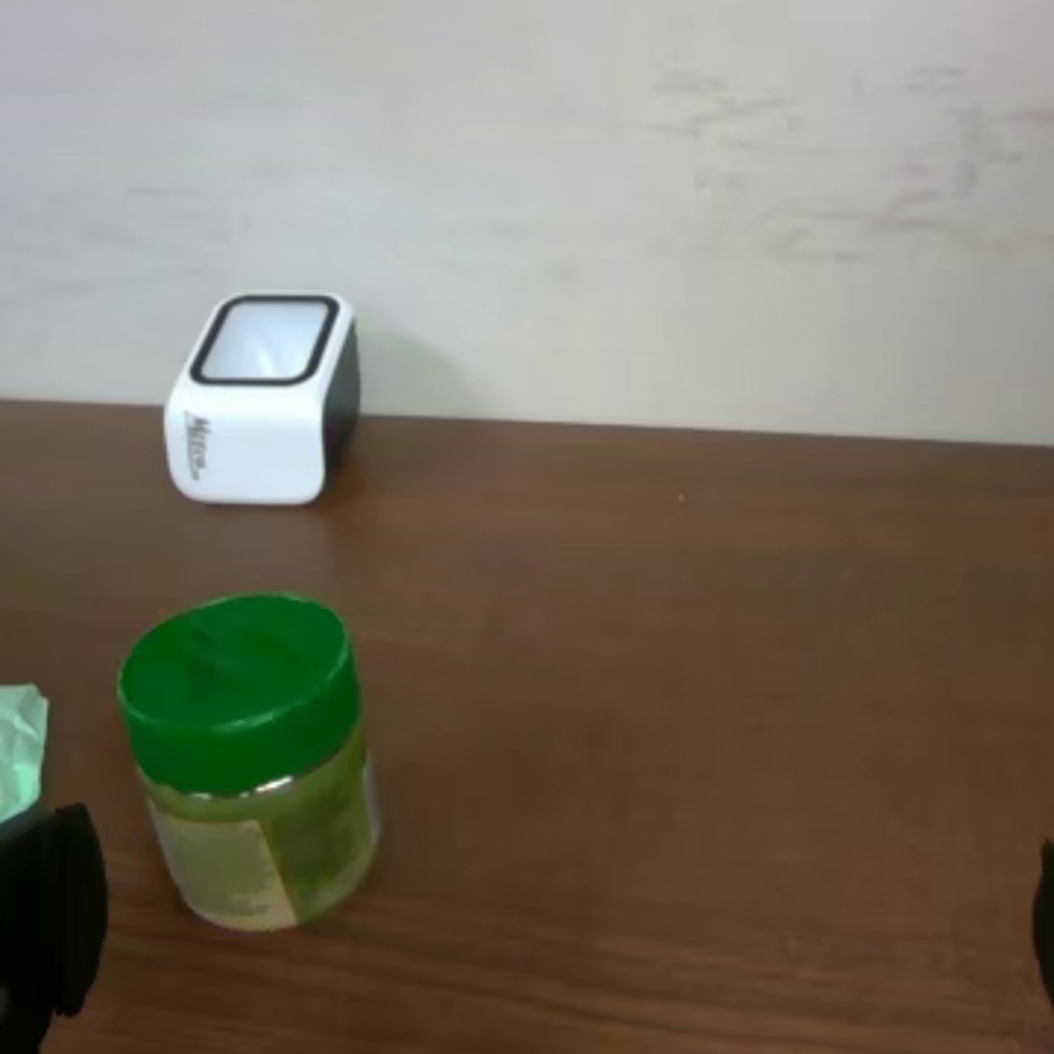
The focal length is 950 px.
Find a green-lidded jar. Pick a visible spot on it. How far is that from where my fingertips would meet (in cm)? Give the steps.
Where the fingertips would meet: pixel (542, 872), depth ≈ 9.5 cm
Green-lidded jar: pixel (238, 683), depth ≈ 26.1 cm
Forward = object depth − fingertip depth = 26.1 − 9.5 = 16.6 cm
Right of the fingertips ≈ -8.4 cm
Down from the fingertips ≈ 0.9 cm
Total distance = √(forward² + right² + down²) = √(16.6² + (-8.4)² + 0.9²) = 18.6 cm
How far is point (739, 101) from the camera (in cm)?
53.6
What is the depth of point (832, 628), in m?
0.431
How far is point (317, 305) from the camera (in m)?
0.584
